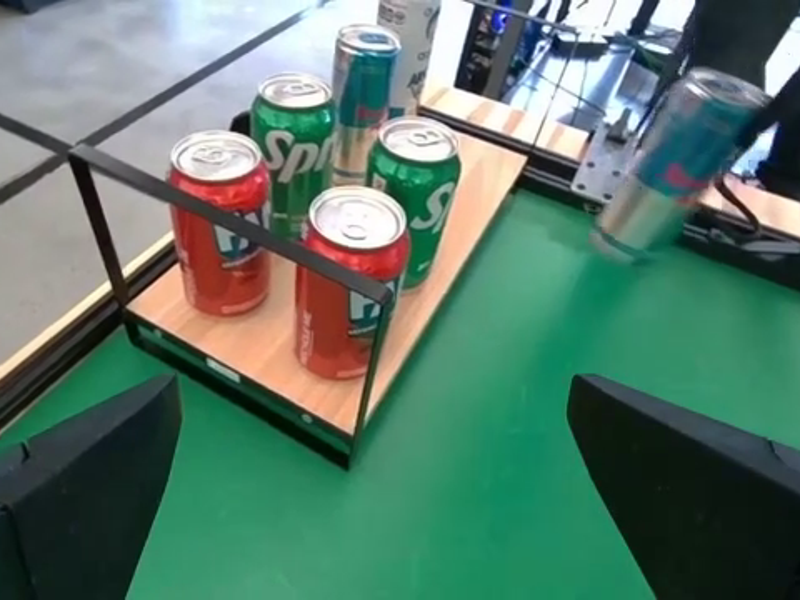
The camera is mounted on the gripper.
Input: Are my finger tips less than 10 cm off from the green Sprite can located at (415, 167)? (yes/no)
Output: No.
